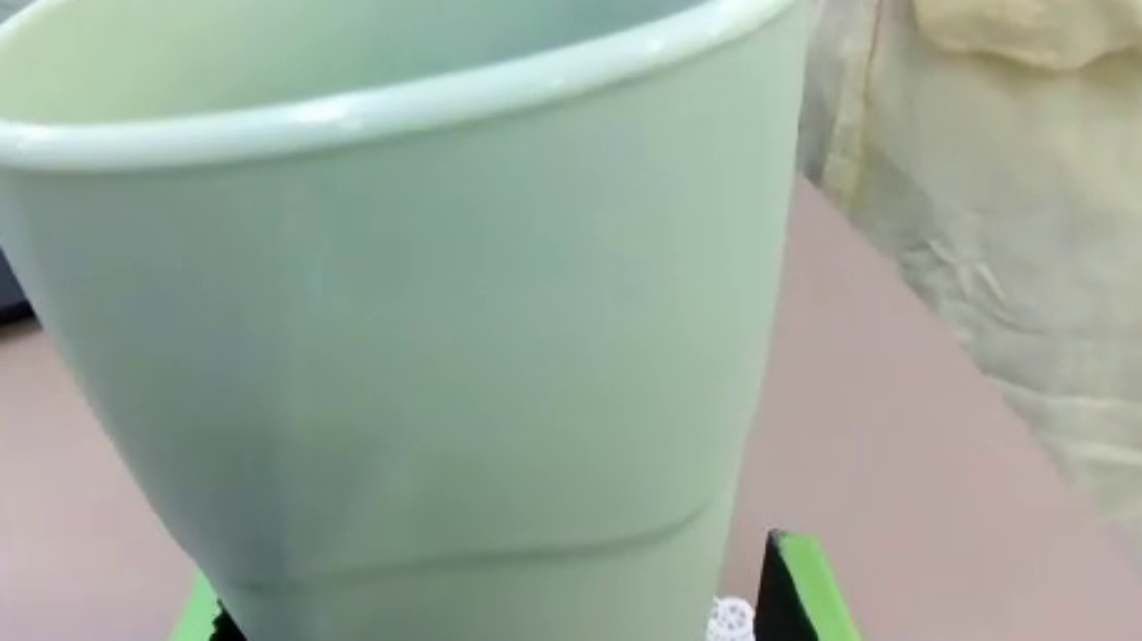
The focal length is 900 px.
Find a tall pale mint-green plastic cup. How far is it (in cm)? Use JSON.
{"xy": [417, 303], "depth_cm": 5.9}
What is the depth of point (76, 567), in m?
0.230
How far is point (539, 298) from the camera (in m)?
0.060
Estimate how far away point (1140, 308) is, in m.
0.420
